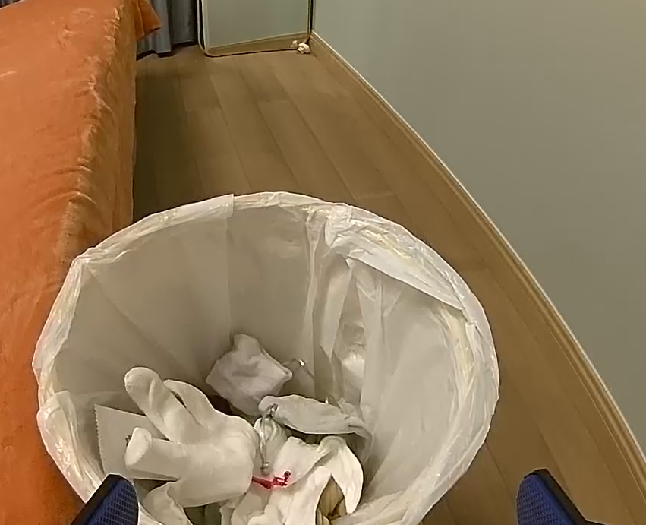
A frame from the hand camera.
### Which is the closer of the two, the surface at column 363, row 344 or the surface at column 429, row 46?
The surface at column 363, row 344, I think.

### Would the surface at column 383, row 90 be more than 70 centimetres from the camera in this shot? True or false?
True

### The surface at column 337, row 118 is how far from the camera (centimeters)?
That's 151.5 centimetres.

### Depth reading at the surface at column 96, row 321 (centimeters)?
The depth is 27.3 centimetres.

### How far apart, point to point, are the surface at column 429, row 46 and the surface at column 104, row 345 (centimeters)?
About 119.5 centimetres apart.

### Need the camera-distance difference: the surface at column 104, row 345 minus the surface at column 44, row 480. Answer in centimeters.
6.6 centimetres more distance.

